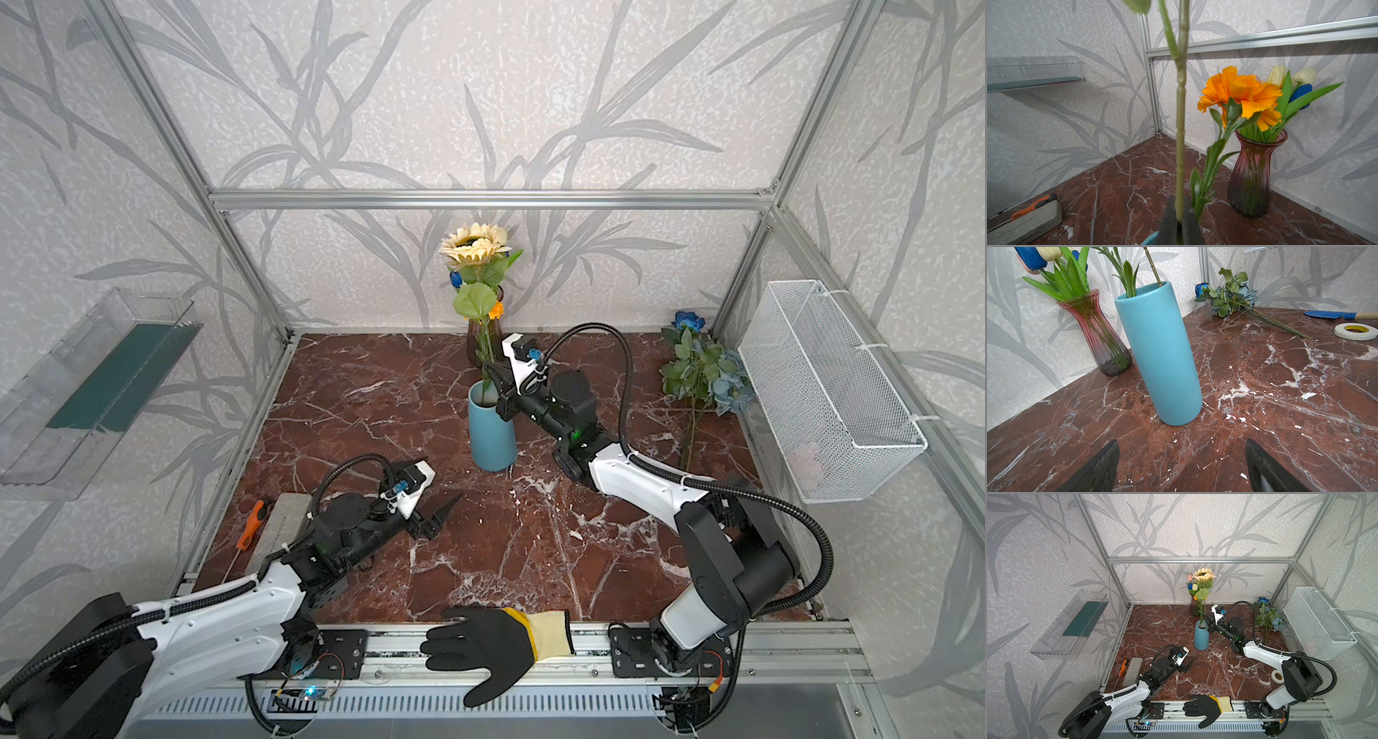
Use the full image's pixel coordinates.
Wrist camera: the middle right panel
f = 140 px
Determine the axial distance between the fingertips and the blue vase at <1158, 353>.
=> Still 11 cm.
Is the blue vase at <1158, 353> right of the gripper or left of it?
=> I'm going with left.
